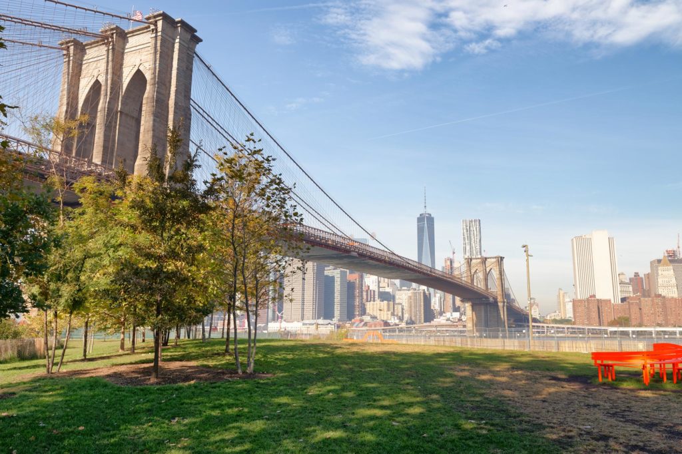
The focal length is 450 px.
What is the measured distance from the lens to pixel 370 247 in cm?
7744

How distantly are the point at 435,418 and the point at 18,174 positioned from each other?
11.4 metres

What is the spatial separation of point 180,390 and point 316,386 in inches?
162

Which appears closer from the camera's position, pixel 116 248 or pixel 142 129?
pixel 116 248

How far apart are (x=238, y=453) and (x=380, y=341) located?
3156 centimetres

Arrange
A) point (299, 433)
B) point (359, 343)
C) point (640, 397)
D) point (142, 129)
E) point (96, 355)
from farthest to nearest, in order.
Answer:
point (142, 129) → point (359, 343) → point (96, 355) → point (640, 397) → point (299, 433)

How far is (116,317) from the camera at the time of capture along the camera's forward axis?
22656 mm

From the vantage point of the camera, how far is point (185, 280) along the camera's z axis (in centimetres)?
1602

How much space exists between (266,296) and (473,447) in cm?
1659

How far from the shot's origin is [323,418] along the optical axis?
1070cm

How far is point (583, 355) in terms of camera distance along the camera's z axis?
2625cm

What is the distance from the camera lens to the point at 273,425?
10.1m

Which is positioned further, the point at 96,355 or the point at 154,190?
the point at 96,355

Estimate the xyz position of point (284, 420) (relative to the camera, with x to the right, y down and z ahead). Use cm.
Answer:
(-132, 453, 1052)

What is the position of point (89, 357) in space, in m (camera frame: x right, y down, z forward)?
(-12.93, 6.73, 23.08)

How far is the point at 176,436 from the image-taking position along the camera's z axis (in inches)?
373

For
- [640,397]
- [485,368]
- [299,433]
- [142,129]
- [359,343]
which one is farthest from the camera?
[142,129]

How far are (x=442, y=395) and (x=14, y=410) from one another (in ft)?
36.5

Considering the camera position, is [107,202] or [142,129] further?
[142,129]

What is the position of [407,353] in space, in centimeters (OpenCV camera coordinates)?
(380, 728, 2573)

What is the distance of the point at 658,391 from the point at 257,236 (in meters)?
14.7

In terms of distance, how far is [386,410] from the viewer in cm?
1134

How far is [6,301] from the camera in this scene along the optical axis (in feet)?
32.8
